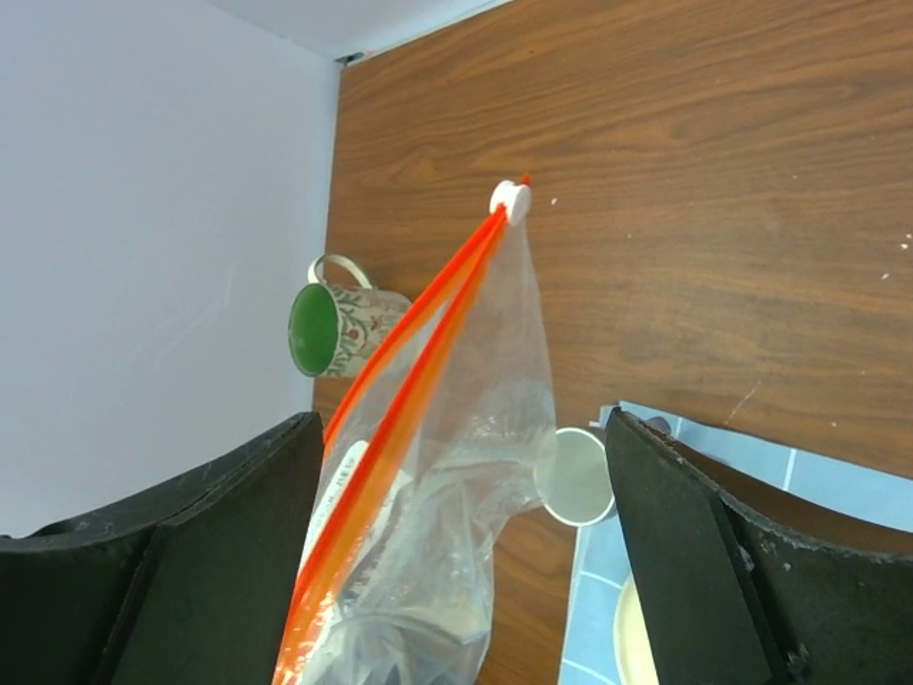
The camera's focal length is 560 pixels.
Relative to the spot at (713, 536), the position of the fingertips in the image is higher.
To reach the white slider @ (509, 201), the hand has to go right.
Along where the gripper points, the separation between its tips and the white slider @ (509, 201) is 9.1 cm.
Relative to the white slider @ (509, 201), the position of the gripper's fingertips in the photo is lower.
